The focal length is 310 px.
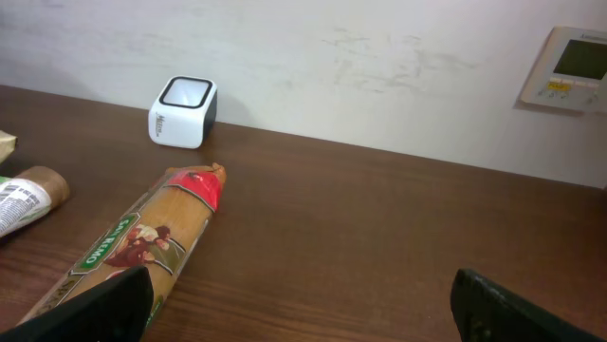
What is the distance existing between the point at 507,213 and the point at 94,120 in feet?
2.40

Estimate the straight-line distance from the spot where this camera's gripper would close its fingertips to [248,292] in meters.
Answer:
0.22

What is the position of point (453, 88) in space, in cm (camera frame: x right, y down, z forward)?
(28.1, -14.9, 56.2)

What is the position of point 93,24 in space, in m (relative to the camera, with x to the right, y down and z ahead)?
(-0.391, -0.275, 0.575)

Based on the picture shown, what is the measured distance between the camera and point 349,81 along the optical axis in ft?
1.89

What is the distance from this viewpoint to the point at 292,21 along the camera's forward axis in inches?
21.12

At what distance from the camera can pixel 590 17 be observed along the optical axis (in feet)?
1.61

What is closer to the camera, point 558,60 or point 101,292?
point 101,292

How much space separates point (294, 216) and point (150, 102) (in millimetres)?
434

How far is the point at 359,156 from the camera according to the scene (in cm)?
58.8

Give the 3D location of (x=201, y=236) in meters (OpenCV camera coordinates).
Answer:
(-0.111, 0.074, 0.345)

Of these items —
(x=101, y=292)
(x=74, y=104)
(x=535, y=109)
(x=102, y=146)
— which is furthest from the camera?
(x=74, y=104)

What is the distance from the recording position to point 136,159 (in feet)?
1.53

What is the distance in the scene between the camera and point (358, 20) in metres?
0.53

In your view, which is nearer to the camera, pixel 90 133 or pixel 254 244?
pixel 254 244

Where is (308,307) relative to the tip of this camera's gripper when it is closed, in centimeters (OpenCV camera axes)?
(0.8, 9.2, 18.9)

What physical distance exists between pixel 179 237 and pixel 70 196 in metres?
0.18

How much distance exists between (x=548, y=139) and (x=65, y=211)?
31.08 inches

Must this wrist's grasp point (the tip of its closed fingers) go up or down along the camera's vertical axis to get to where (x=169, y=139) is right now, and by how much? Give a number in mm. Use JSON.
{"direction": "up", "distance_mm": 86}

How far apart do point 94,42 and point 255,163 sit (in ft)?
1.35

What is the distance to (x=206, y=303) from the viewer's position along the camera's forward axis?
0.27 metres

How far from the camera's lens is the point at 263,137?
0.60 metres

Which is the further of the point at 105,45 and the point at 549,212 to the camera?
the point at 105,45

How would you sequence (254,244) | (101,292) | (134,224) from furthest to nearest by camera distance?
(254,244) > (134,224) > (101,292)

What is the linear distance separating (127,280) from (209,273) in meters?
0.24

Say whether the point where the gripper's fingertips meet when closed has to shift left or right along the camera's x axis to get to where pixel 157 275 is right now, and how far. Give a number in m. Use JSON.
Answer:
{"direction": "left", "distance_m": 0.119}

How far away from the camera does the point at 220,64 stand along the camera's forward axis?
1.919 ft
